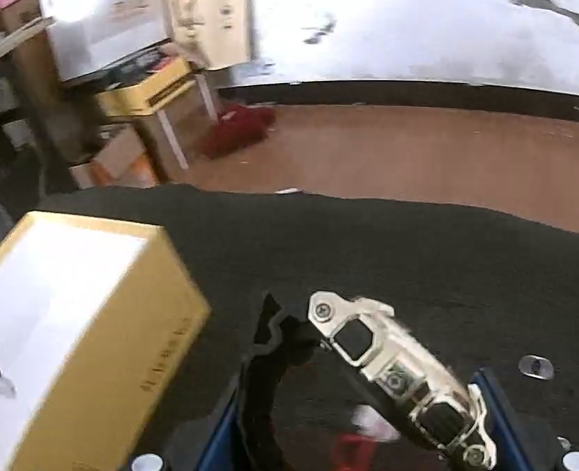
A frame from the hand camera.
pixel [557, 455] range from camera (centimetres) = 6
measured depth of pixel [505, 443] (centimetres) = 7
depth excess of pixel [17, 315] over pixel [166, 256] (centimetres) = 9
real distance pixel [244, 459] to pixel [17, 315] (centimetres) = 46
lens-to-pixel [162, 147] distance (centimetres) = 143
